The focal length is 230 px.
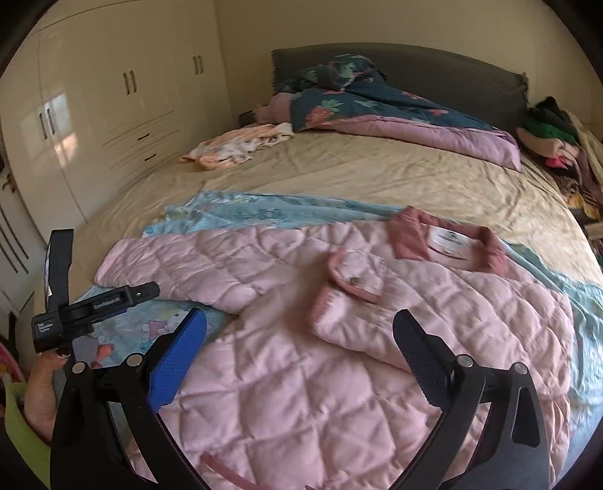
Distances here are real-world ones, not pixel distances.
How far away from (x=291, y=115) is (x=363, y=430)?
1.334m

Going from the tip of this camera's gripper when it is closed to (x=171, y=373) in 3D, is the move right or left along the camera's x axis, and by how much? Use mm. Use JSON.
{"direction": "left", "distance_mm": 53}

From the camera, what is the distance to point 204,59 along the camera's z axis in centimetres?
166.4

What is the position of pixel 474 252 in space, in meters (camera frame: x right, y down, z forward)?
(0.316, 0.009, 0.332)

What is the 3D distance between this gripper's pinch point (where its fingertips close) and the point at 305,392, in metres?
0.137

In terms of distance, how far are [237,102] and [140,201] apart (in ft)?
6.867

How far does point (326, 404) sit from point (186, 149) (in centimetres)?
238.6

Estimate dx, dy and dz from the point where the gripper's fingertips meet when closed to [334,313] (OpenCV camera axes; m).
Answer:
(0.038, 0.039, 0.128)

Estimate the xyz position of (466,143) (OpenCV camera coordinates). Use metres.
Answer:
(0.744, -0.466, 0.759)

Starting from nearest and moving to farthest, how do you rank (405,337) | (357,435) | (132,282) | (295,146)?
(405,337) → (357,435) → (132,282) → (295,146)

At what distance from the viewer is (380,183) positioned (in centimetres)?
59.9

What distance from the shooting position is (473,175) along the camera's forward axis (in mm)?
630

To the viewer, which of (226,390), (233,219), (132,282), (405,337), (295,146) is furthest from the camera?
(295,146)

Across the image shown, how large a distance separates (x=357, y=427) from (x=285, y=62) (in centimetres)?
221.9

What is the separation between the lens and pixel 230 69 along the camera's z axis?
6.307ft

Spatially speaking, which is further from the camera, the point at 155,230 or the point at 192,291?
the point at 155,230

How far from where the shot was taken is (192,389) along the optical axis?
0.678 feet

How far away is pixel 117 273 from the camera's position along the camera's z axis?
37.6 centimetres

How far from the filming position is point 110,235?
0.554 meters

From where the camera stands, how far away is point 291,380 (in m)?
0.217

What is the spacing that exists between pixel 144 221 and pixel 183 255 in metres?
0.315

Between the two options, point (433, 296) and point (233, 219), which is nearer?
point (433, 296)

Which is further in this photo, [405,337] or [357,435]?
[357,435]

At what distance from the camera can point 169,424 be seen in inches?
6.62

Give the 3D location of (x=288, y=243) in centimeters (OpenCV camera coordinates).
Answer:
(-1.9, -0.6, 38.5)

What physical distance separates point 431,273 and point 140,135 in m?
2.177

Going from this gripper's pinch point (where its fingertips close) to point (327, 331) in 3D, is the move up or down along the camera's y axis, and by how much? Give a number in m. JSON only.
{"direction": "down", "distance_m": 0.055}
